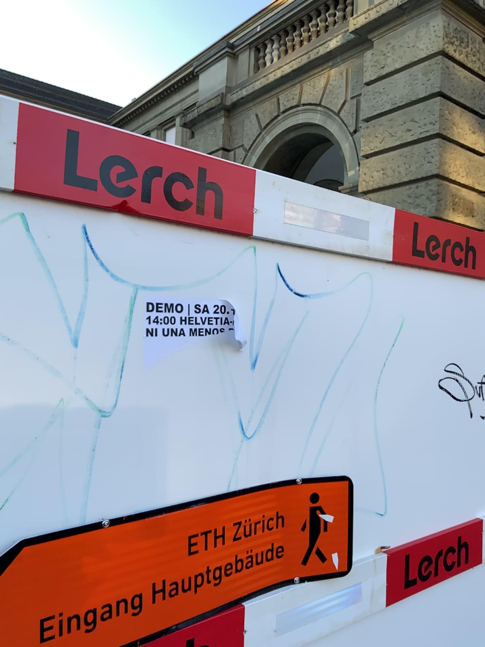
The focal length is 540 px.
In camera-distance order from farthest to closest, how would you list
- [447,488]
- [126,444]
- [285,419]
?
1. [447,488]
2. [285,419]
3. [126,444]

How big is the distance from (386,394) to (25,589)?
40.9 inches

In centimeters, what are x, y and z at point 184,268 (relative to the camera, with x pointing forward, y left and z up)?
(112, 12, 10)

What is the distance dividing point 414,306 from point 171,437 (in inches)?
35.7

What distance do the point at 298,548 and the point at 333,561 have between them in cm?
12

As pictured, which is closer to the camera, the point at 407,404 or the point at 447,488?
the point at 407,404

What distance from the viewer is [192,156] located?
1090 millimetres

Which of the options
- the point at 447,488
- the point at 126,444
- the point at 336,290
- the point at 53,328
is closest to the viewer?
the point at 53,328

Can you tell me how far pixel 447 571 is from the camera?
5.57ft

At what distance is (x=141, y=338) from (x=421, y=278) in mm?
955

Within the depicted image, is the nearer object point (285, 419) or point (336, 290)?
point (285, 419)

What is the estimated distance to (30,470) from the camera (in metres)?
0.92

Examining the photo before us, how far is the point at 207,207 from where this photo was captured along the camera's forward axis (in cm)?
113

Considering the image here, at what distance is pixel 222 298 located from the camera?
1.18m

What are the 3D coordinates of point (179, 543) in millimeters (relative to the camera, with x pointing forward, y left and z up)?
(1087, 126, -458)

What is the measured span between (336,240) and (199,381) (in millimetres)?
517

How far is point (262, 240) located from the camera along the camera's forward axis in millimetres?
1242

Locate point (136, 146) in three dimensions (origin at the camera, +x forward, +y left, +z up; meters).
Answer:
(1.02, 0.20, 0.32)

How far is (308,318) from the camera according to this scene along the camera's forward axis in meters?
1.33

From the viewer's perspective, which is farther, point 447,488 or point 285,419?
point 447,488

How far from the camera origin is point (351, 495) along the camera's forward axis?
1.40m

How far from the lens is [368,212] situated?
1.43 m

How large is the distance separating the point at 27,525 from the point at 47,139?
0.66m
